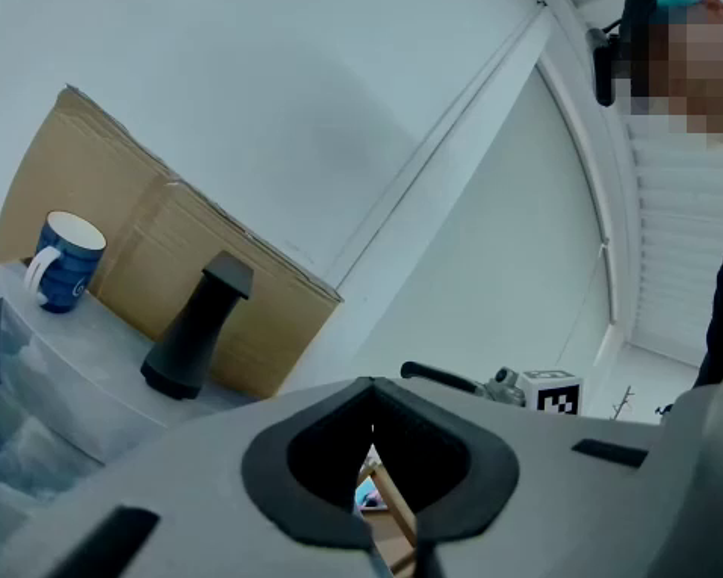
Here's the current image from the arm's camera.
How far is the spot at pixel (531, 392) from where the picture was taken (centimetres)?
It's roughly 17.8 cm from the lens.
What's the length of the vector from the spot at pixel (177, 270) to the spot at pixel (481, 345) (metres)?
Around 0.983 m.
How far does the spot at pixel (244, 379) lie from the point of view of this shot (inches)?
13.0 in from the camera.
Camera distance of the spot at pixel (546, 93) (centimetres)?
The depth is 78.8 cm.
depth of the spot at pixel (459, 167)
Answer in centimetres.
Its depth is about 41.5 cm.
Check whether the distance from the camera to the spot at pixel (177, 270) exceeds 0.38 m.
no
